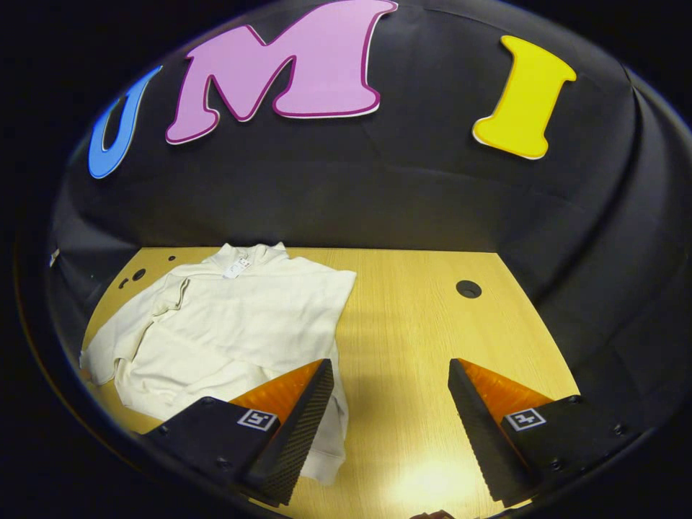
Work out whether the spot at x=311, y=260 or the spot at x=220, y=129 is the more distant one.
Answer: spot at x=311, y=260
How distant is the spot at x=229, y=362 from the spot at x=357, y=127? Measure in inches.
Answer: 17.2
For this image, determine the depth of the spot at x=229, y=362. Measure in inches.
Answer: 11.2
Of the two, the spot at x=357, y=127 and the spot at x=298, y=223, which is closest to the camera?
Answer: spot at x=357, y=127
